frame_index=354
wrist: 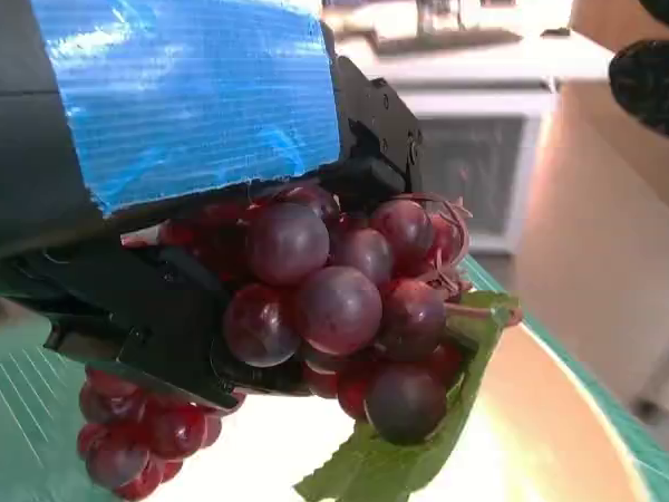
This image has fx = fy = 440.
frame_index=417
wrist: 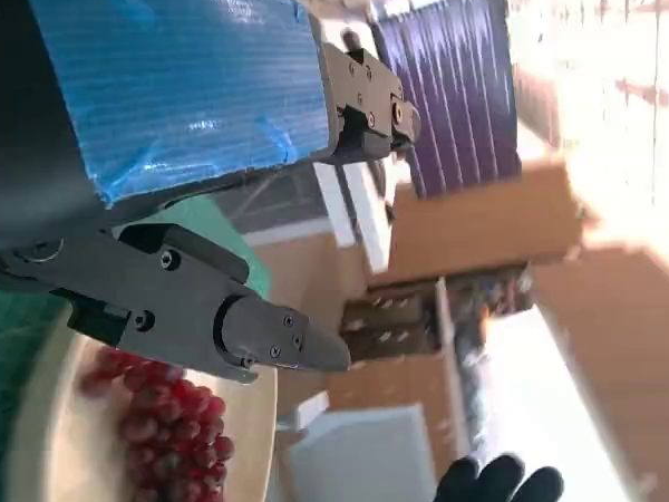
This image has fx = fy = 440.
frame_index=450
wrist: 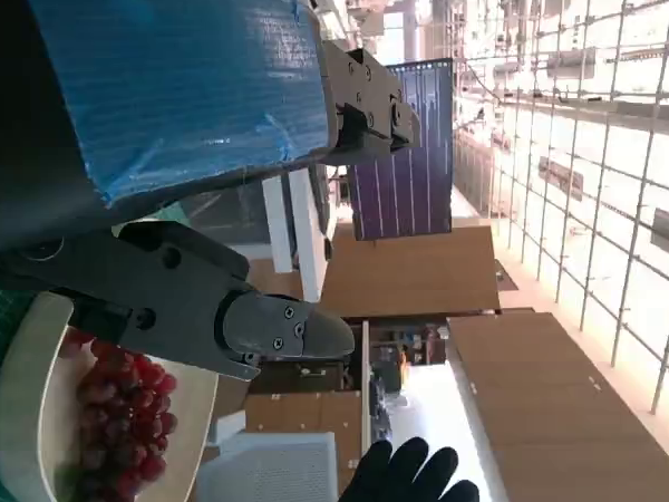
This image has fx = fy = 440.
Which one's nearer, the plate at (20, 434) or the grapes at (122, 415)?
plate
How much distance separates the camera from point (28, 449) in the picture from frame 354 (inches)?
11.0
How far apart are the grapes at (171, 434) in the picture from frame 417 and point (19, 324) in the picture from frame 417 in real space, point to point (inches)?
4.7
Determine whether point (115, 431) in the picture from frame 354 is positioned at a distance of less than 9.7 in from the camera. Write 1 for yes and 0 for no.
1
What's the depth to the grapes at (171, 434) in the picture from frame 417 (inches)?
11.8
